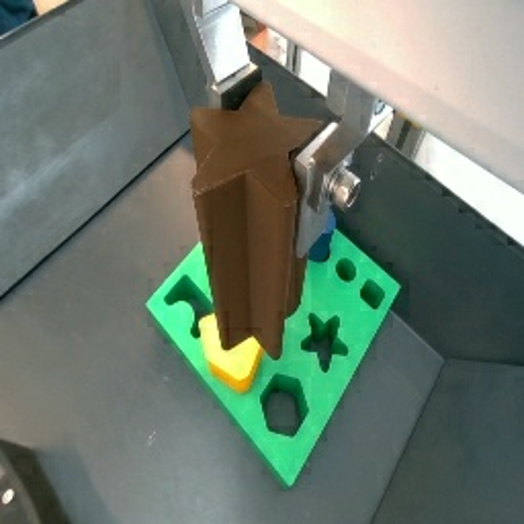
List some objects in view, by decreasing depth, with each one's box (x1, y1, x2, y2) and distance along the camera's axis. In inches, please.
- green shape sorter board: [147, 231, 399, 487]; 15.8 in
- yellow block: [199, 315, 264, 393]; 12.4 in

